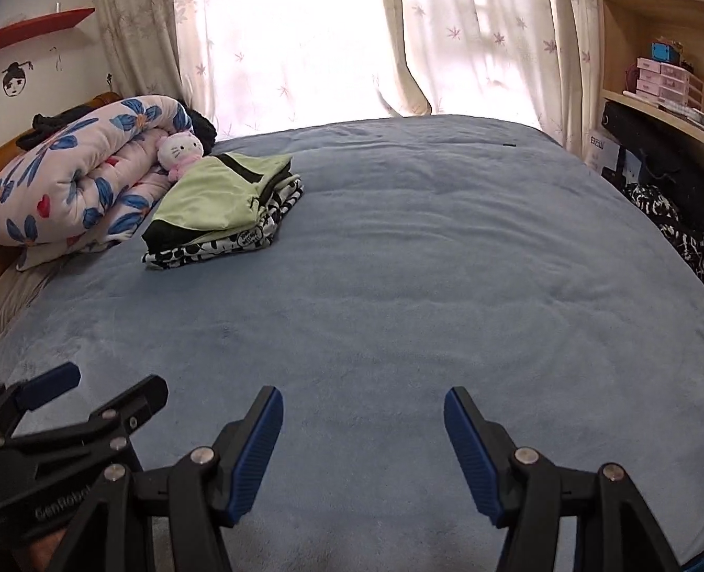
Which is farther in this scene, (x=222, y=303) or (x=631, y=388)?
(x=222, y=303)

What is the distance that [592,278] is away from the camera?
39.2 centimetres

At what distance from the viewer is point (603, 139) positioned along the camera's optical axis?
938 millimetres

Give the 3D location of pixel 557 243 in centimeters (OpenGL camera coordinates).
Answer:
(35.3, 7.9, -47.0)

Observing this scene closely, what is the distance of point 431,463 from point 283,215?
0.542 metres

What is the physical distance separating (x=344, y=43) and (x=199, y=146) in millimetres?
706

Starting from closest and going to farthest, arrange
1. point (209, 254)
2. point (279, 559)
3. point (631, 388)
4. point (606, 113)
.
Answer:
1. point (279, 559)
2. point (631, 388)
3. point (209, 254)
4. point (606, 113)

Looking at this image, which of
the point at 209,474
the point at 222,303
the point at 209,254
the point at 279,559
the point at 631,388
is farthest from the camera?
the point at 209,254

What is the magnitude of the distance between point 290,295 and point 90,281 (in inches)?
22.44

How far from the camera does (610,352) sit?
0.288 m

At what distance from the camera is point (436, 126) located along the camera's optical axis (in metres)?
1.032

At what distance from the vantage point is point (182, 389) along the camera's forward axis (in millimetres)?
333

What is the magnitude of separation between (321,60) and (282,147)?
0.461 meters

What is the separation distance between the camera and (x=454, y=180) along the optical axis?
684 mm

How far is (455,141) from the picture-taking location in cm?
89.1

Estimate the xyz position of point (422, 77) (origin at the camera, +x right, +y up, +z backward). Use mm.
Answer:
(275, 862, -1092)

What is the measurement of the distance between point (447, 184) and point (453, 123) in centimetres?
56.3

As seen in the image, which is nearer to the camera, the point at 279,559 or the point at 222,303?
the point at 279,559

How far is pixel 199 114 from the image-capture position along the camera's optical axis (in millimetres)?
1186

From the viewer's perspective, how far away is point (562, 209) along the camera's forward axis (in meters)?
0.548

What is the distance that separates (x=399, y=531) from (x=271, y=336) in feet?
0.877

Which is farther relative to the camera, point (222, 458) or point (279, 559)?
point (279, 559)

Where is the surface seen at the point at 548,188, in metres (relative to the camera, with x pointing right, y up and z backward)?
(0.452, 0.237, -0.623)
